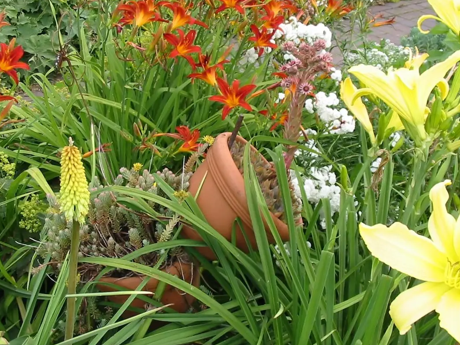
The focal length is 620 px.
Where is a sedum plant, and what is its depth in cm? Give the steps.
Location: (116, 224)
Endpoints: (38, 251), (186, 189)
Span in the image = √((186 − 38)² + (251 − 189)²) = 160 px
Physical span ≈ 26.0 cm
Distance from the camera = focal length × physical span / span in the image = 620 × 26.0 / 160 = 100.8 cm
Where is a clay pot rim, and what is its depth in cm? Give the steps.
Location: (238, 181)
Endpoints: (215, 139), (284, 239)
Span in the image = √((284 − 215)² + (239 − 139)²) = 121 px
Physical span ≈ 19.6 cm
Distance from the camera = focal length × physical span / span in the image = 620 × 19.6 / 121 = 100.4 cm
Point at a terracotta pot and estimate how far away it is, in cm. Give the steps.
Location: (225, 198)
Endpoints: (209, 149), (243, 250)
Span in the image = √((243 − 209)² + (250 − 149)²) = 107 px
Physical span ≈ 17.6 cm
Distance from the camera = focal length × physical span / span in the image = 620 × 17.6 / 107 = 102.0 cm
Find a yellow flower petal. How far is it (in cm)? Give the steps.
Location: (405, 251)
Endpoints: (359, 227), (444, 271)
Span in the image = √((444 − 359)² + (271 − 227)²) = 96 px
Physical span ≈ 8.4 cm
Distance from the camera = focal length × physical span / span in the image = 620 × 8.4 / 96 = 54.2 cm
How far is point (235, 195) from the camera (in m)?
0.979
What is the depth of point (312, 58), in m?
0.924
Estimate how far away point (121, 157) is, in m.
1.261
